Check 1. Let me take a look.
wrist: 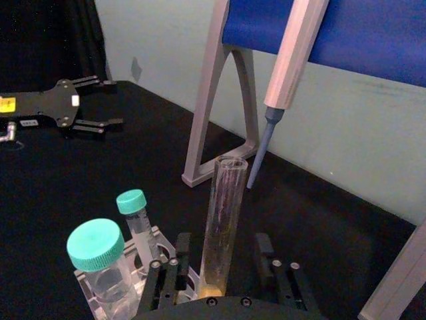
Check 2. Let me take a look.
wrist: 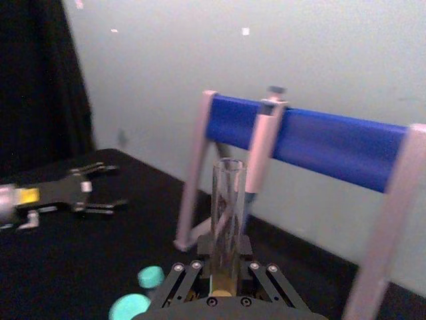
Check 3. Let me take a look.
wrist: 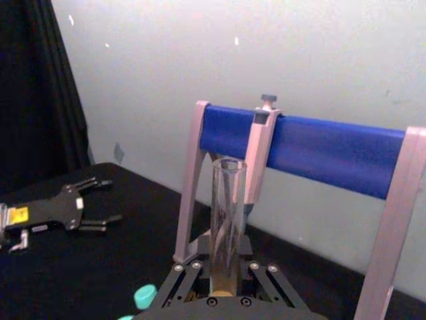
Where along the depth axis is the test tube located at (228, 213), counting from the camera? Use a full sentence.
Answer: The estimated depth of the test tube located at (228, 213) from the camera is 126 mm.
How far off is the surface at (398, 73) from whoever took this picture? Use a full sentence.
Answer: Seen from the camera, the surface at (398, 73) lies at a depth of 318 mm.
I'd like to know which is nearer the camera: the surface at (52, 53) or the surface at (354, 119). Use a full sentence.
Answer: Looking at the surface at (52, 53) and the surface at (354, 119), the camera sits closer to the surface at (354, 119).
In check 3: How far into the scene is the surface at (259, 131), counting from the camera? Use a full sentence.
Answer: The surface at (259, 131) has a depth from the camera of 309 mm.
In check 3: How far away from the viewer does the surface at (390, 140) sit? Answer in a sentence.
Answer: The distance between the camera and the surface at (390, 140) comes out to 247 mm.
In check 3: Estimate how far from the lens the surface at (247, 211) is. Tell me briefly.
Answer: The surface at (247, 211) is at a depth of 338 mm.
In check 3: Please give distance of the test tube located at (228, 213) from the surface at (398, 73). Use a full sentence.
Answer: The direct distance between the test tube located at (228, 213) and the surface at (398, 73) works out to 320 mm.
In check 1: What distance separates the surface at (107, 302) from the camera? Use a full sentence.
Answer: Seen from the camera, the surface at (107, 302) lies at a depth of 191 mm.
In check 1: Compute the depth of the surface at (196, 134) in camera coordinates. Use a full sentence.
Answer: The range from the camera to the surface at (196, 134) is 375 mm.
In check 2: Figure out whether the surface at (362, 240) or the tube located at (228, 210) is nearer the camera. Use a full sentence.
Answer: Between the tube located at (228, 210) and the surface at (362, 240), the one closer to the camera is the tube located at (228, 210).
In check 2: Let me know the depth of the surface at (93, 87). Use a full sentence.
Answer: The distance between the lens and the surface at (93, 87) is 895 mm.
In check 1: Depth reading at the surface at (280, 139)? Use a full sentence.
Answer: From the lens, the surface at (280, 139) is about 469 mm away.
